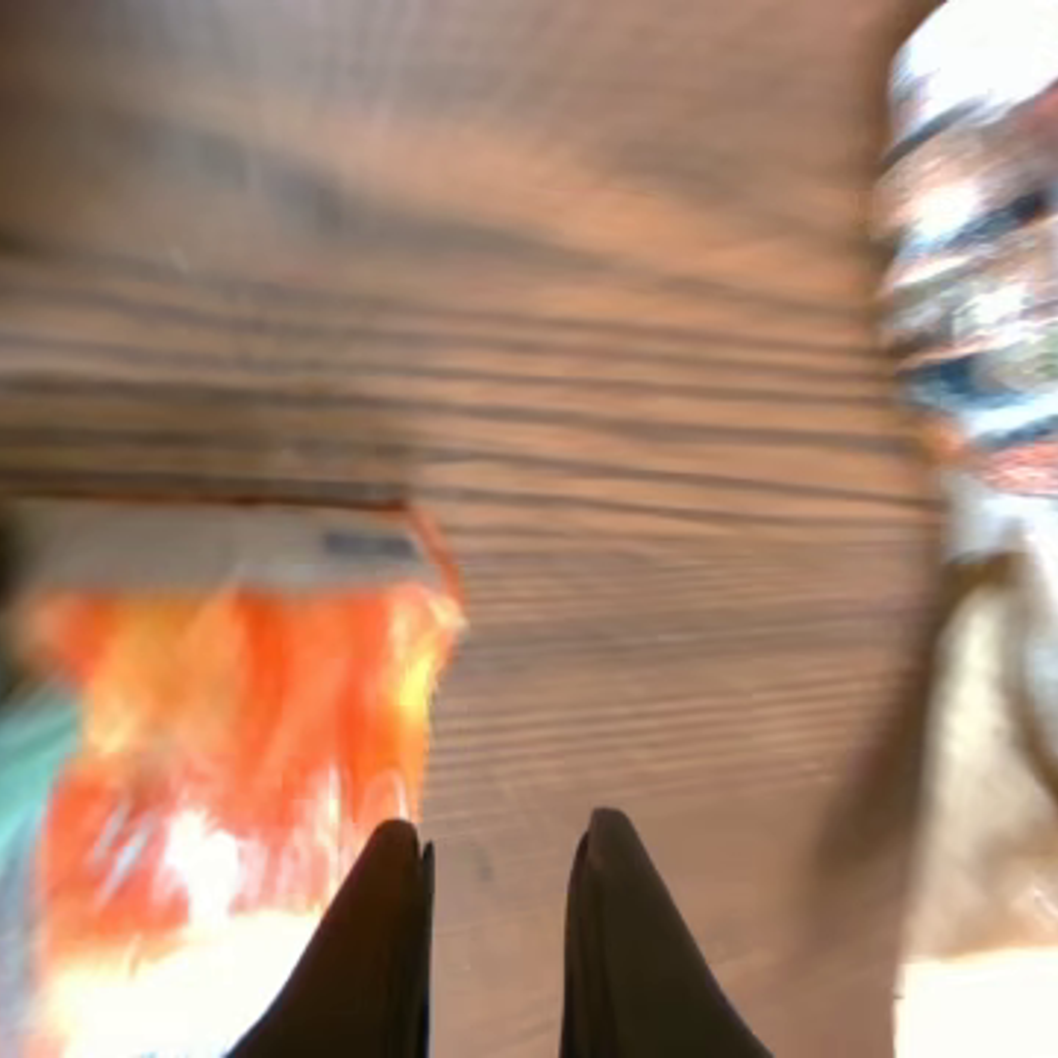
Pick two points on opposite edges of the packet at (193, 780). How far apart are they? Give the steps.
Physical size: about 4.3 cm
Opposite edges: (60, 780), (421, 780)
Apparent size = 421 - 60 = 361 px
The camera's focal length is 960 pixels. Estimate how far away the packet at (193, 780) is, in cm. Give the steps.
Depth = focal length * physical size / apparent size = 960 * 4.3 / 361 = 11.4 cm
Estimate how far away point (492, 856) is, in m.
0.179
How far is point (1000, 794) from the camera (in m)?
0.209
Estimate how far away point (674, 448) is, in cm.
15.1
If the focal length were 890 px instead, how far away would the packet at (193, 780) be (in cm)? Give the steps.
Depth = focal length * physical size / apparent size = 890 * 4.3 / 361 = 10.6 cm
